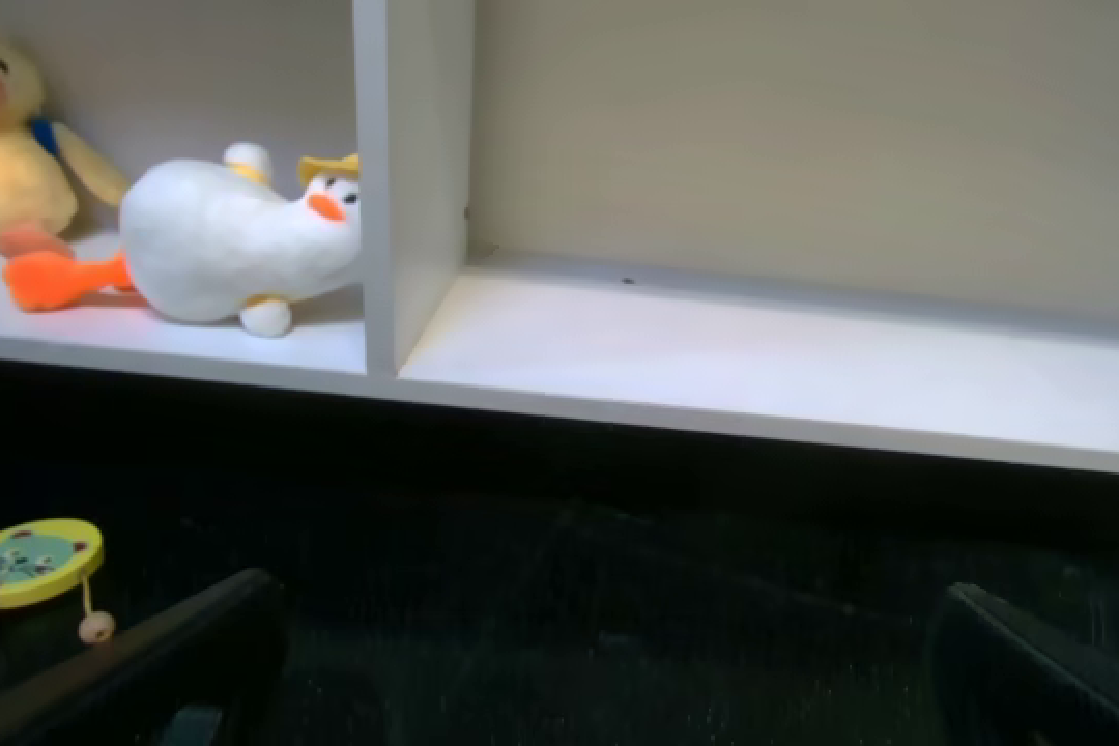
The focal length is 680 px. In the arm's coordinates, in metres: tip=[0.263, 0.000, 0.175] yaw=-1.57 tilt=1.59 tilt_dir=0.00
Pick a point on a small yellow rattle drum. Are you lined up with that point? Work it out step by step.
Small yellow rattle drum: at (27, 562)
Where the gripper would land if it went straight down: below the picture
Error right in the picture ≈ -0.234 m
Error up in the picture ≈ 0.136 m
Picture right, in the arm's axes = (cos(yaw), sin(yaw)) = (cos(-1.57), sin(-1.57)) = (0.001, -1.000)
Picture up, in the arm's axes = (-sin(yaw), cos(yaw)) = (1.000, 0.001)
Move = error right * picture right + error up * picture up = -0.234 * (0.001, -1.000) + 0.136 * (1.000, 0.001) = (0.136, 0.234) m
New position = tip + move = (0.263, 0.000) + (0.136, 0.234) = (0.399, 0.234) m
Length of the move = sqrt(0.136^2 + 0.234^2) = 0.271 m
Lined up (within 0.02 m)? 0.271 >= 0.02, so no
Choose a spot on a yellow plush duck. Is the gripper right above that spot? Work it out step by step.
Yellow plush duck: at (11, 193)
Where the gripper would land if it went straight down: below the picture
Error right in the picture ≈ -0.313 m
Error up in the picture ≈ 0.273 m
Picture right, in the arm's axes = (cos(yaw), sin(yaw)) = (cos(-1.57), sin(-1.57)) = (0.001, -1.000)
Picture up, in the arm's axes = (-sin(yaw), cos(yaw)) = (1.000, 0.001)
Move = error right * picture right + error up * picture up = -0.313 * (0.001, -1.000) + 0.273 * (1.000, 0.001) = (0.273, 0.313) m
New position = tip + move = (0.263, 0.000) + (0.273, 0.313) = (0.536, 0.313) m
Length of the move = sqrt(0.273^2 + 0.313^2) = 0.415 m
Lined up (within 0.02 m)? 0.415 >= 0.02, so no
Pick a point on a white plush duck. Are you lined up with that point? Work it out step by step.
White plush duck: at (235, 251)
Where the gripper would land if it went straight down: below the picture
Error right in the picture ≈ -0.170 m
Error up in the picture ≈ 0.218 m
Picture right, in the arm's axes = (cos(yaw), sin(yaw)) = (cos(-1.57), sin(-1.57)) = (0.001, -1.000)
Picture up, in the arm's axes = (-sin(yaw), cos(yaw)) = (1.000, 0.001)
Move = error right * picture right + error up * picture up = -0.170 * (0.001, -1.000) + 0.218 * (1.000, 0.001) = (0.218, 0.170) m
New position = tip + move = (0.263, 0.000) + (0.218, 0.170) = (0.481, 0.170) m
Length of the move = sqrt(0.218^2 + 0.170^2) = 0.276 m
Lined up (within 0.02 m)? 0.276 >= 0.02, so no
